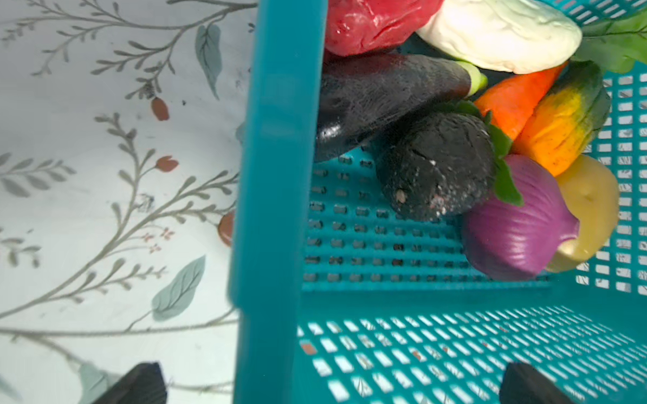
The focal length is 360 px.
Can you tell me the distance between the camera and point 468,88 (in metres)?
0.218

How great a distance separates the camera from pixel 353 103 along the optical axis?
16.1cm

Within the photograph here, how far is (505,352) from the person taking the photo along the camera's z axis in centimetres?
19.6

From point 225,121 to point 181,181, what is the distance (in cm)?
3.5

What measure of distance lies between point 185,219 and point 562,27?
0.252 m

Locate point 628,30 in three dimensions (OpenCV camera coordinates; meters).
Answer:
(0.211, -0.111, 0.238)

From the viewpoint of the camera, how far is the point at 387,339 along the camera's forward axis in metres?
0.178

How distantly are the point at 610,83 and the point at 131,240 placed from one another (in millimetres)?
358

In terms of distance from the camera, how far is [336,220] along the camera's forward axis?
0.679 ft

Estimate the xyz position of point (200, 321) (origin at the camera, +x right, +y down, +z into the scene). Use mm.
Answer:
(-58, 52, 177)

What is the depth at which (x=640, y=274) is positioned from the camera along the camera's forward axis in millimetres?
279

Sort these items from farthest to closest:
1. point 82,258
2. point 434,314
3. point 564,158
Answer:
point 564,158 → point 434,314 → point 82,258

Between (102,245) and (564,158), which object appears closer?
(102,245)

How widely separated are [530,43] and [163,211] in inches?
9.03

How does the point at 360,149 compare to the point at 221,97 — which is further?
the point at 360,149

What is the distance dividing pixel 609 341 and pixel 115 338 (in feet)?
0.933

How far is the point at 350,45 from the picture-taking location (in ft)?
0.543

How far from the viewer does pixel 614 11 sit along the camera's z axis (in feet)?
0.813

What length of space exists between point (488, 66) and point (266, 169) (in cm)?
20.6

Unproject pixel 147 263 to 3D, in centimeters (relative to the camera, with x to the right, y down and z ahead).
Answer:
(-7.8, 2.5, 16.5)

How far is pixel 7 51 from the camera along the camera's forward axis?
0.457 ft

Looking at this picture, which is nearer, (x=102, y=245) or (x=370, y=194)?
(x=102, y=245)

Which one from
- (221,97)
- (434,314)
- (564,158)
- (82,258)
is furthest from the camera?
(564,158)
